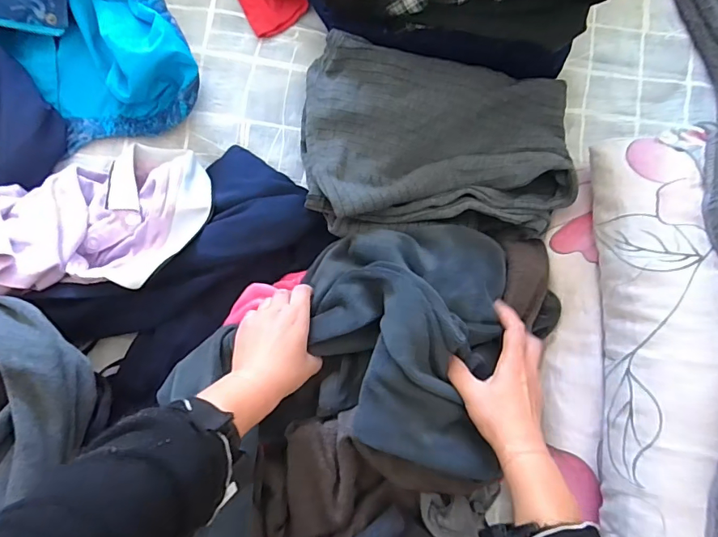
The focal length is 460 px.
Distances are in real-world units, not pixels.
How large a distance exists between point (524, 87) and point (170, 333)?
1.661 feet

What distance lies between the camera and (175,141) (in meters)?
0.557

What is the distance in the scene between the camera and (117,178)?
512 mm

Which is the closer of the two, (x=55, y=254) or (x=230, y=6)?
(x=55, y=254)

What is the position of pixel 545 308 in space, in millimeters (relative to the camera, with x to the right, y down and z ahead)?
(202, 43, 495)

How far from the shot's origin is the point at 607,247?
46.4 cm

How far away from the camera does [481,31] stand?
49.3 cm

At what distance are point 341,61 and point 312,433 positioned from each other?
0.404 meters

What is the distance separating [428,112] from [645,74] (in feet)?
1.086

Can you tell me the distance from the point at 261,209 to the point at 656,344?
1.361 feet

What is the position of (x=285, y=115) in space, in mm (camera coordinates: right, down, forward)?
(-92, -192, 568)

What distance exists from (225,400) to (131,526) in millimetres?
107

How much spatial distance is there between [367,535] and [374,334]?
0.191 metres

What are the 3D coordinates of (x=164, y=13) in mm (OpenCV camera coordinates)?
(-223, -293, 519)

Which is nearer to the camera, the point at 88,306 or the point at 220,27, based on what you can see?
the point at 88,306

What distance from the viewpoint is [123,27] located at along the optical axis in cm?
49.9

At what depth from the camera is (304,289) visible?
46.1 cm

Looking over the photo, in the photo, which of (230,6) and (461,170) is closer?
(461,170)

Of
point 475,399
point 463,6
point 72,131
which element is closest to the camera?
point 475,399

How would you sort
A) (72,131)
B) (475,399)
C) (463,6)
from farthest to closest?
1. (72,131)
2. (463,6)
3. (475,399)

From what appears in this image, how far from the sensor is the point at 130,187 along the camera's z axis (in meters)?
0.512

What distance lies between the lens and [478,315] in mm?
443

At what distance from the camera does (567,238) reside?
1.683ft
